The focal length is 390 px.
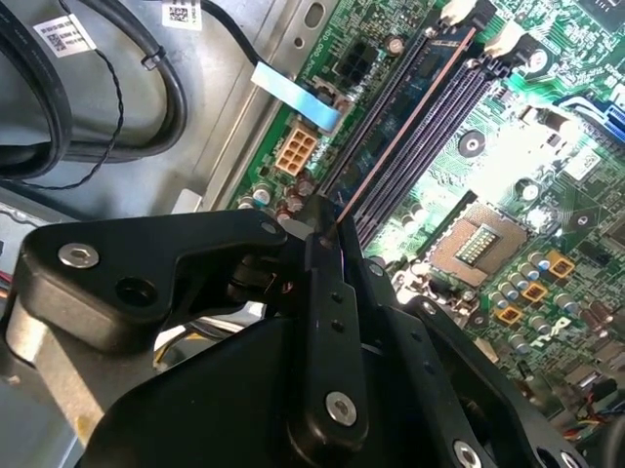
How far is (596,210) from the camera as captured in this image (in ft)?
0.621

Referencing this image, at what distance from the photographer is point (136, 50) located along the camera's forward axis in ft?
0.525

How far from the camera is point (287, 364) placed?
3.01 inches

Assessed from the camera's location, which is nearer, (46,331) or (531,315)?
(46,331)

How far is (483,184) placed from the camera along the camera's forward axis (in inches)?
7.10

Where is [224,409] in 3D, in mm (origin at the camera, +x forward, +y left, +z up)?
(62, 14, -28)

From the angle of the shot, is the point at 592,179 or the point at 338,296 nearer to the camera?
the point at 338,296

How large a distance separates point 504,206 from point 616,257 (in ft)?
0.250

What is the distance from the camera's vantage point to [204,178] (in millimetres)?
188

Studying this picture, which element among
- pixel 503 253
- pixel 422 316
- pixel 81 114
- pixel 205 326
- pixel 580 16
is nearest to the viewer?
pixel 422 316

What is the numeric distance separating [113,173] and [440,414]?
0.176 meters

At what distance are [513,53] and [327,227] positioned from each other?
0.092 meters

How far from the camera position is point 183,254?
3.27 inches

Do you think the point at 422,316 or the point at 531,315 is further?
the point at 531,315

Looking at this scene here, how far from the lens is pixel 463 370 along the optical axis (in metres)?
0.098

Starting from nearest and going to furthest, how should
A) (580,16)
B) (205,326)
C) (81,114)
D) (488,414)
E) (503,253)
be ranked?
1. (488,414)
2. (580,16)
3. (81,114)
4. (503,253)
5. (205,326)

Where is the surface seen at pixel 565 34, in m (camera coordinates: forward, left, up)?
(0.150, -0.100, 0.078)

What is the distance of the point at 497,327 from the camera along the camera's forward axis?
0.225m

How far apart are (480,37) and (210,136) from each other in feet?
0.391

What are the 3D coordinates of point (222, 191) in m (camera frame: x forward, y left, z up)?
(0.187, 0.043, 0.020)

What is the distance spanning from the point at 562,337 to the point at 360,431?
225 mm

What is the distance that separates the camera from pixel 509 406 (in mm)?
87

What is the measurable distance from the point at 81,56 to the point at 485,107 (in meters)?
0.171
